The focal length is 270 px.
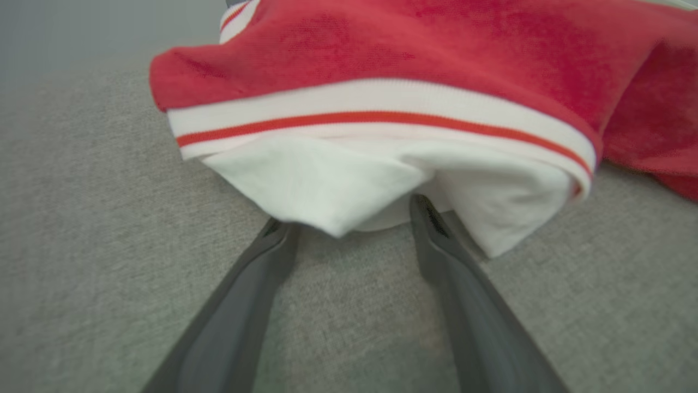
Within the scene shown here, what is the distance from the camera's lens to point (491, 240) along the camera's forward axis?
0.085 metres

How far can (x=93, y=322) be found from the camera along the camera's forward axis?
7.8cm

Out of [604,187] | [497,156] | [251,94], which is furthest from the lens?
[604,187]

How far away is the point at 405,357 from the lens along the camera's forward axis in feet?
0.242

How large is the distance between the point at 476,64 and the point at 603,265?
83mm

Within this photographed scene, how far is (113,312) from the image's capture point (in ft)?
0.261

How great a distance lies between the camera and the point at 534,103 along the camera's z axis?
76mm

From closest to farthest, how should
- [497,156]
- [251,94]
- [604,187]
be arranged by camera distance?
[497,156] < [251,94] < [604,187]

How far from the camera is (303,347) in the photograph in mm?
75

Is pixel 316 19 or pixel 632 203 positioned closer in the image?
pixel 316 19

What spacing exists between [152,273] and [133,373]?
0.029m

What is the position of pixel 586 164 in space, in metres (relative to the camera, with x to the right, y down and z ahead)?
(0.069, -0.007, 0.075)

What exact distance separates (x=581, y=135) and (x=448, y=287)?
6.0 centimetres

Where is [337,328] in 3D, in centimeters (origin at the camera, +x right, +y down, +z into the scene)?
(-0.3, 4.1, 7.8)

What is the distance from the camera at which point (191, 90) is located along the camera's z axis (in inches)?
3.46

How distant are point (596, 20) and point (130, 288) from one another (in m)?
0.171

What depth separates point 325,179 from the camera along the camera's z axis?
2.68 inches

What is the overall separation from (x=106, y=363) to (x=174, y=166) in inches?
2.94

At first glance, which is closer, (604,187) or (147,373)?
(147,373)

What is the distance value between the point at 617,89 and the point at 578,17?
26 mm

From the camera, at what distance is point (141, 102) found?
0.147 meters

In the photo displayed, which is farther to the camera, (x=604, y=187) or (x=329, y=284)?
(x=604, y=187)

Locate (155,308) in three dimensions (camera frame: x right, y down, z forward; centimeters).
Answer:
(-6.0, 3.7, 8.1)
